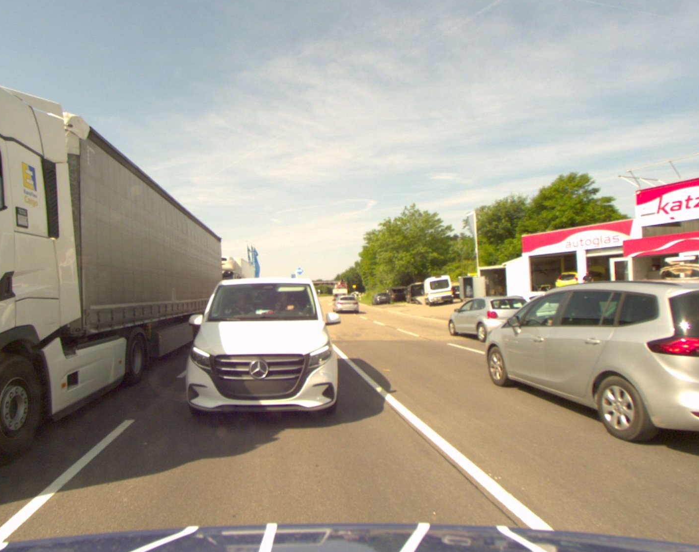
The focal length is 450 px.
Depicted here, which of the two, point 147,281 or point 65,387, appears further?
point 147,281

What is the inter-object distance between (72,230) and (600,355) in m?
6.39

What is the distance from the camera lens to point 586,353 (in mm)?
5580

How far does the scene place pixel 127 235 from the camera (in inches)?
275

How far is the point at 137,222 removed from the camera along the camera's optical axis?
25.3 ft

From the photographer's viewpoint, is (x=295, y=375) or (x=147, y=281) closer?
(x=295, y=375)

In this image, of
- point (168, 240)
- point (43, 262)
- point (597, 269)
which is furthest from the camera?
point (597, 269)

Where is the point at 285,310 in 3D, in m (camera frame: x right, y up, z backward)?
(-1.08, -0.55, -7.14)

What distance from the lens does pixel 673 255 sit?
31.7 meters

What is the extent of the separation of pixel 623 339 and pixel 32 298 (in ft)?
20.2

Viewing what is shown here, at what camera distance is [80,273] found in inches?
211

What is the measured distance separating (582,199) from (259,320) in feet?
144

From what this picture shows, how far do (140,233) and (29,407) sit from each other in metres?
4.53

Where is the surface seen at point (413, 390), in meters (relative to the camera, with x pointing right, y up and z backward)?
(1.03, -2.00, -8.04)

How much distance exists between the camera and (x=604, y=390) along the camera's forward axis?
517 cm

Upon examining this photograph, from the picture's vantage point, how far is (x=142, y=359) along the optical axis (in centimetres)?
799

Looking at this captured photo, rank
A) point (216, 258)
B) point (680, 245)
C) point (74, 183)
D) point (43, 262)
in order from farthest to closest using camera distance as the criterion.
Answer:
point (680, 245), point (216, 258), point (74, 183), point (43, 262)

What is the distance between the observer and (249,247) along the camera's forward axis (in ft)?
236

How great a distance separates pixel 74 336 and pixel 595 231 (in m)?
33.9

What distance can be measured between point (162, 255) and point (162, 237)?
408 millimetres

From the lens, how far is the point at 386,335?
18.2 metres

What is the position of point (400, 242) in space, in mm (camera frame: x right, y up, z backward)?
(5827, 4175, -59591)

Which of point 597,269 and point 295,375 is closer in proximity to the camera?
point 295,375
